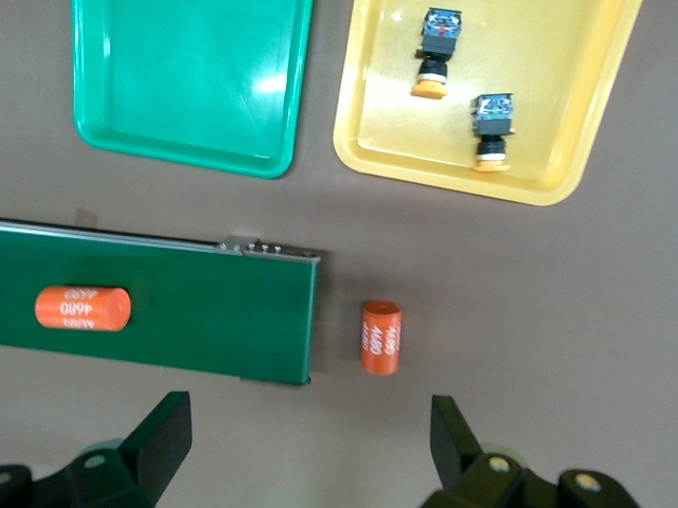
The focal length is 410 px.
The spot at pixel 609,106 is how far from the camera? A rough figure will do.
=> approx. 43 centimetres
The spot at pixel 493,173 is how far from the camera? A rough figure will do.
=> approx. 46 centimetres
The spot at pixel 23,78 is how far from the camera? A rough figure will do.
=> approx. 48 centimetres
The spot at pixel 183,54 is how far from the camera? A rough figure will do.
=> approx. 45 centimetres
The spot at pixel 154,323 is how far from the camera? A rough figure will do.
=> approx. 47 centimetres
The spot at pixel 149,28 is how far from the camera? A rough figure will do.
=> approx. 45 centimetres
